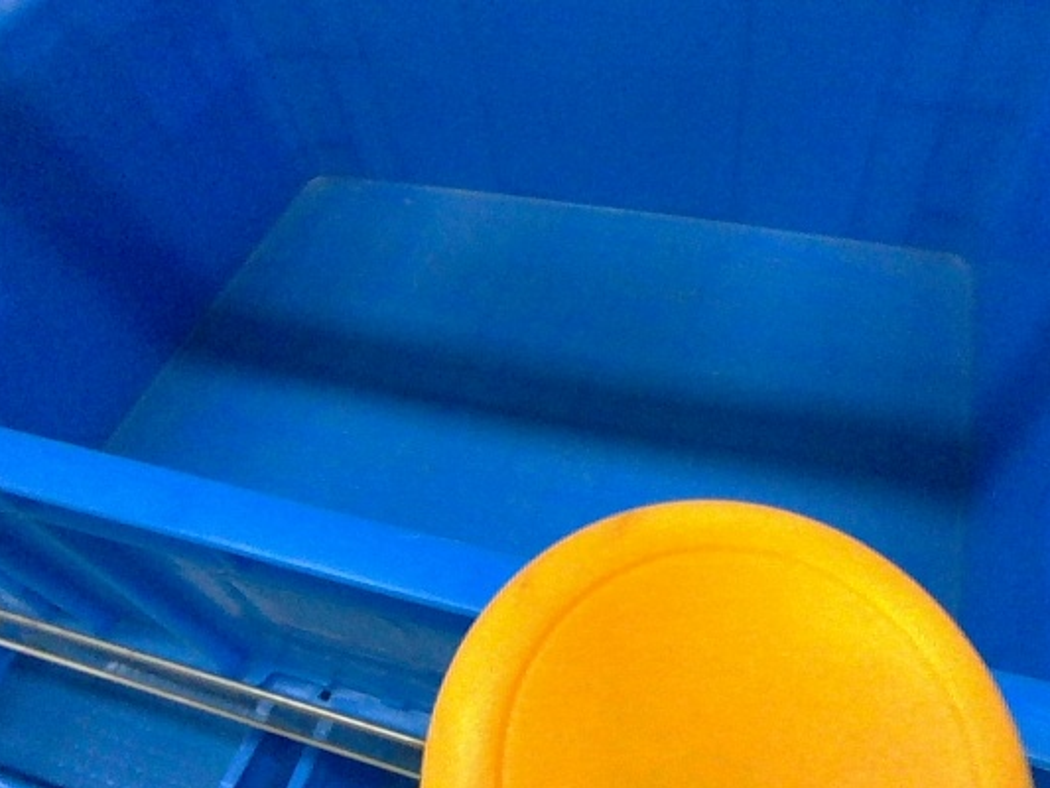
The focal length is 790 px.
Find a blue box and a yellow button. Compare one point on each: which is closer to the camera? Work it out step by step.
Blue box: at (229, 517), depth ≈ 17.2 cm
Yellow button: at (729, 735), depth ≈ 6.9 cm
Depths: 6.9 < 17.2
Closer to the camera: yellow button
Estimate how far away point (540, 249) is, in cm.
45.3
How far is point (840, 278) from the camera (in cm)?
41.8
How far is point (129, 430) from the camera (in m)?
0.402
